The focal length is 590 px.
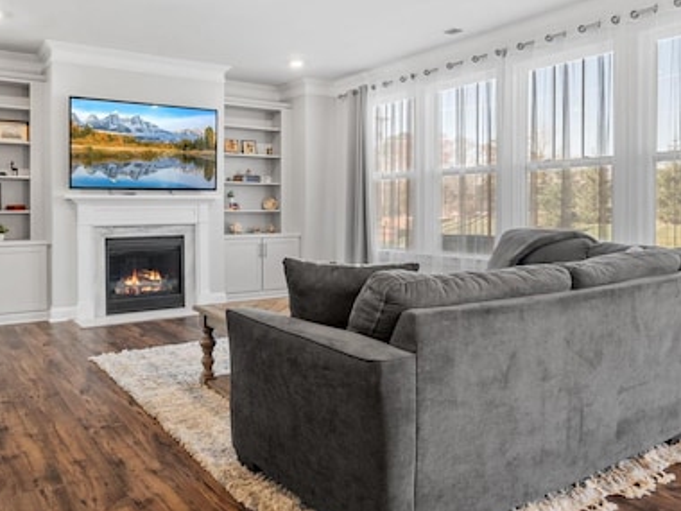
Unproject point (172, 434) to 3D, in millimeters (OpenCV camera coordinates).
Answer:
(-791, 832, 2750)

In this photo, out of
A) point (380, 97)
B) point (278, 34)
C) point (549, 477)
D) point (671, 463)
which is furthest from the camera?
point (380, 97)

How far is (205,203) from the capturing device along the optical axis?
6031 millimetres

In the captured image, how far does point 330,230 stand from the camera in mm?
7077

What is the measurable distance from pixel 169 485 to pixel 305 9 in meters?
3.47

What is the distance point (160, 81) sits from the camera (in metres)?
5.71

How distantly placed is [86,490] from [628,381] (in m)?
2.13

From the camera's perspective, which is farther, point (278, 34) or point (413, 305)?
point (278, 34)

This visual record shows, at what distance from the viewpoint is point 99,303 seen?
5387 mm

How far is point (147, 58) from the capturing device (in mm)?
5531

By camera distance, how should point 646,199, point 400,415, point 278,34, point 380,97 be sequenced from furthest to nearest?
point 380,97 > point 278,34 > point 646,199 > point 400,415

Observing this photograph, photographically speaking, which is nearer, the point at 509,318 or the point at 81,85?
the point at 509,318

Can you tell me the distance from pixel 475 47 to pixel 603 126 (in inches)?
56.4

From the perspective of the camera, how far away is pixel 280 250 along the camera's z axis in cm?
696

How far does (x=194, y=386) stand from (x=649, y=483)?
2.27m

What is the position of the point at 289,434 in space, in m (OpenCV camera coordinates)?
(-0.19, 0.62, 2.08)

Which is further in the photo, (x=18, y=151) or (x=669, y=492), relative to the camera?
(x=18, y=151)

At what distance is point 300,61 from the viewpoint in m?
5.96

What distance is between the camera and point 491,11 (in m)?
4.55

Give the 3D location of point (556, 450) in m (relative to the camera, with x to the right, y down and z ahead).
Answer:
(0.74, 0.68, 2.19)

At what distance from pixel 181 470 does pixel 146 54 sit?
436 centimetres

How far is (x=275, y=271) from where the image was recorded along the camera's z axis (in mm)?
6916

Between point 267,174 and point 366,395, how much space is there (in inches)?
230
